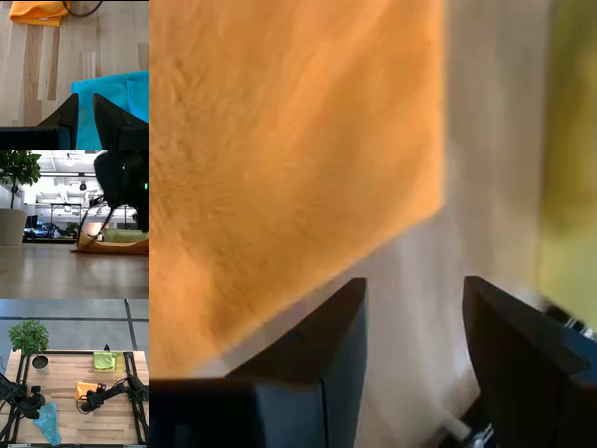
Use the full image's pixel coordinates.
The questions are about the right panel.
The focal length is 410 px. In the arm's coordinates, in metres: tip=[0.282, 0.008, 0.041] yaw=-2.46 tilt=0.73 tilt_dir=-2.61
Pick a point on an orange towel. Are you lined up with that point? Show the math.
Orange towel: pixel (189, 163)
Going straight down, the gripper lands at: (323, 236)
Gap right in the image: about -0.037 m
Gap up in the image: about 0.032 m
Image right, in the arm's axes = (cos(yaw), sin(yaw)) = (cos(-2.46), sin(-2.46)) = (-0.777, -0.630)
Image up, in the arm's axes = (-sin(yaw), cos(yaw)) = (0.630, -0.777)
Move = gap right * image right + gap up * image up = -0.037 * (-0.777, -0.630) + 0.032 * (0.630, -0.777) = (0.049, -0.002) m
Target = tip + move = (0.282, 0.008) + (0.049, -0.002) = (0.331, 0.006) m
Length of the move = sqrt(0.049^2 + (-0.002)^2) = 0.049 m
Lined up (within 0.02 m)? 0.049 >= 0.02, so no
